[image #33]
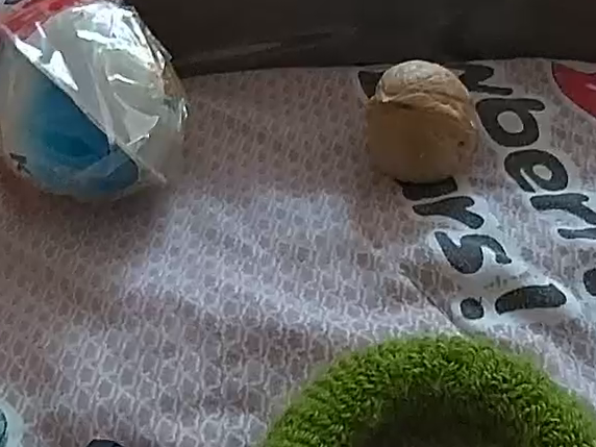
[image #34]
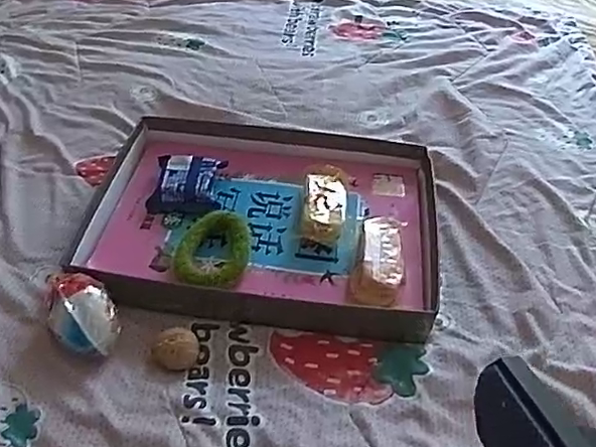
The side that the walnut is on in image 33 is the right.
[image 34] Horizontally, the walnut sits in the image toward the left.
